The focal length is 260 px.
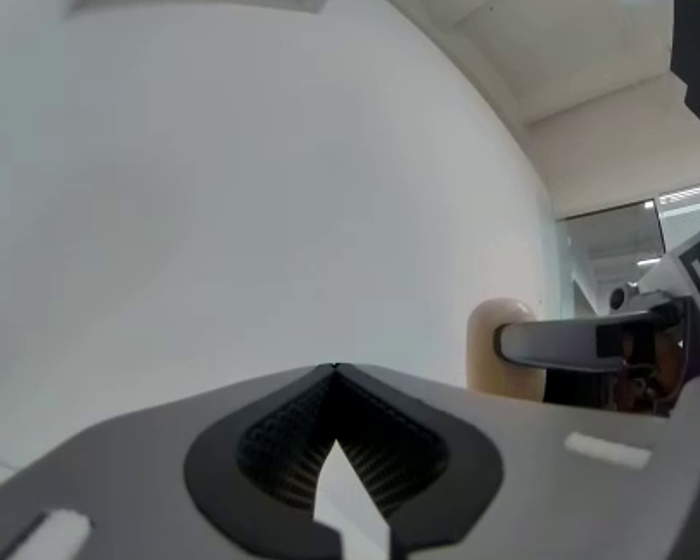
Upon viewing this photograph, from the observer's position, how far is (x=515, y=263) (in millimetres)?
1169

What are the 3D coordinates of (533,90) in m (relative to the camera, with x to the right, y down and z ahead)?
(2.055, -2.002, 2.072)

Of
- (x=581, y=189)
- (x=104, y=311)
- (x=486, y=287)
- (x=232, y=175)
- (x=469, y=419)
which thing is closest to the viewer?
(x=469, y=419)

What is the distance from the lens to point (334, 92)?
0.58 m

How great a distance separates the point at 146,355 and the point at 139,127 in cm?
38.6

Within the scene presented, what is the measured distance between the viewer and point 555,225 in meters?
1.87

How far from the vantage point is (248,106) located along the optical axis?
448mm

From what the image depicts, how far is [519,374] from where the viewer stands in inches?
5.78

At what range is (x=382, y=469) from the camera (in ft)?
0.29

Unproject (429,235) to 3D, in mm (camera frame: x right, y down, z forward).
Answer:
(240, -129, 758)

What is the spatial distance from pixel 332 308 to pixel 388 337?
17.4 centimetres

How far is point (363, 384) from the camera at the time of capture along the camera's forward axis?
9.9cm

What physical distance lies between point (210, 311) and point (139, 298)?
11.5cm

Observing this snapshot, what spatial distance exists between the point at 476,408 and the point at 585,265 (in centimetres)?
415.5

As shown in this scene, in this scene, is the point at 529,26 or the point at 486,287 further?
the point at 529,26

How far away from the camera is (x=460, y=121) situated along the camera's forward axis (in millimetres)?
999

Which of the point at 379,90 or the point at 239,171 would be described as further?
the point at 379,90

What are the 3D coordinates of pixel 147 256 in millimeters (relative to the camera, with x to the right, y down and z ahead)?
(-318, -28, 347)

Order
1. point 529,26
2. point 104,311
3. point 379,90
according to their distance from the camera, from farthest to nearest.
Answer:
point 529,26, point 379,90, point 104,311

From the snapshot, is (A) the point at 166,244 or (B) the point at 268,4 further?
(B) the point at 268,4

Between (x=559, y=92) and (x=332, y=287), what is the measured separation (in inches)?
135.11

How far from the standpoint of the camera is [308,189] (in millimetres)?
525

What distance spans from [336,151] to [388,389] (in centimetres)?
59.5
